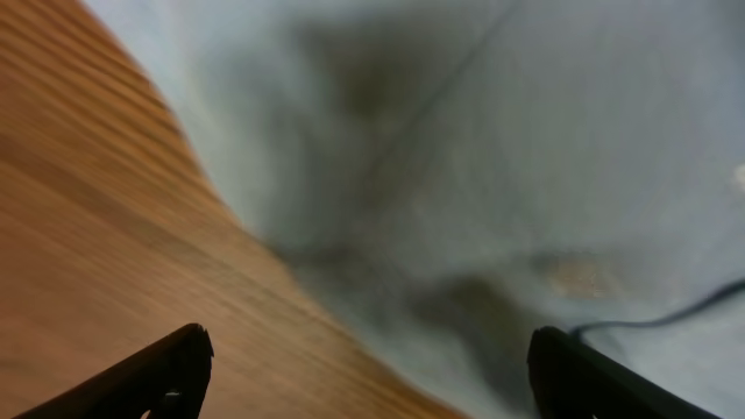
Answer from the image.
**Question:** By how much should the gripper move forward to bring its tips level with the grey garment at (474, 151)? A rough figure will do.
**Answer:** The approach depth from the fingertips to the grey garment is about 46mm.

**Question:** Which way to the grey garment from the tool tip, left or right?
**Answer:** Aligning the TCP with the grey garment requires a shift to the right.

**Question:** In the end effector frame, what up/down move lines me up with the grey garment? A rough figure will do.
**Answer:** In the gripper frame, the vertical correction needed to align with the grey garment is 37mm up.

